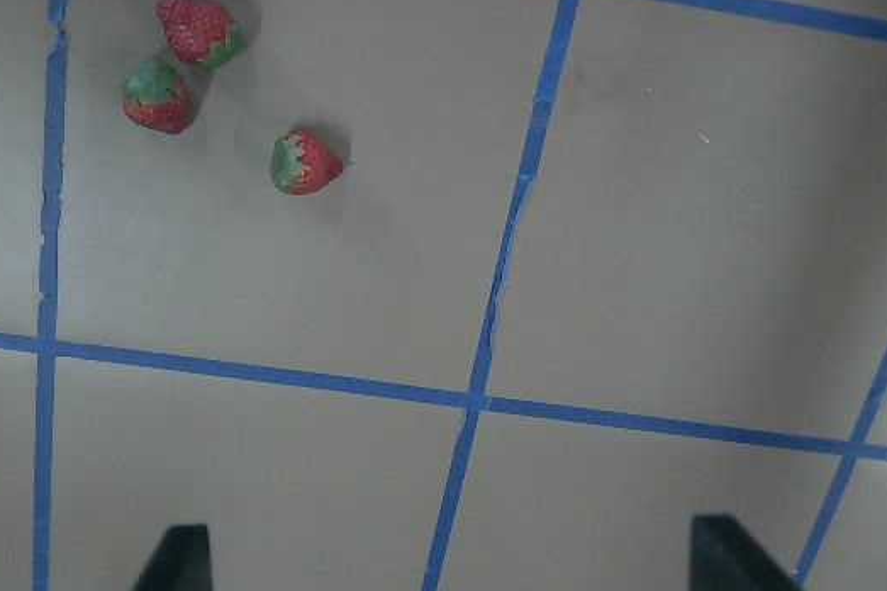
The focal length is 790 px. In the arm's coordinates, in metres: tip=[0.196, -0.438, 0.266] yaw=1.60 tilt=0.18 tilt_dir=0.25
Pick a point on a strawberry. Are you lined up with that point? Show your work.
Strawberry: at (200, 29)
Going straight down, the gripper lands at: (392, 225)
Error right in the picture ≈ -0.085 m
Error up in the picture ≈ 0.103 m
Picture right, in the arm's axes = (cos(yaw), sin(yaw)) = (cos(1.60), sin(1.60)) = (-0.029, 1.000)
Picture up, in the arm's axes = (-sin(yaw), cos(yaw)) = (-1.000, -0.029)
Move = error right × picture right + error up × picture up = -0.085 × (-0.029, 1.000) + 0.103 × (-1.000, -0.029) = (-0.101, -0.088) m
Goal = tip + move = (0.196, -0.438) + (-0.101, -0.088) = (0.095, -0.526) m
Distance to move = √((-0.101)² + (-0.088)²) = 0.134 m
Lined up (within 0.02 m)? 0.134 ≥ 0.02, so no
